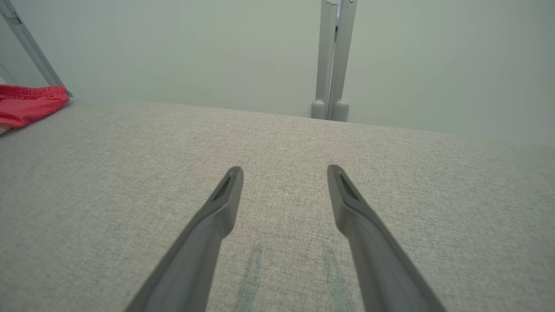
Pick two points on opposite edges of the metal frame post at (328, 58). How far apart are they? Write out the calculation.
Real span: about 7.1 cm
Opposite edges: (317, 58), (348, 60)
Apparent span = sqrt((348 - 317)^2 + (60 - 58)^2) = 31 px
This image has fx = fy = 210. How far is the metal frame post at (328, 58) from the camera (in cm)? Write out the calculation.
Depth = focal length * real span / apparent span = 210 * 7.1 / 31 = 48.1 cm
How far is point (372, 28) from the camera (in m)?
0.436
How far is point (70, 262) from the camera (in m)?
0.141
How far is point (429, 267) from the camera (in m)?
0.132
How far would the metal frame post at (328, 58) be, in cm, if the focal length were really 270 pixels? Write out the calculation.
Depth = focal length * real span / apparent span = 270 * 7.1 / 31 = 61.8 cm
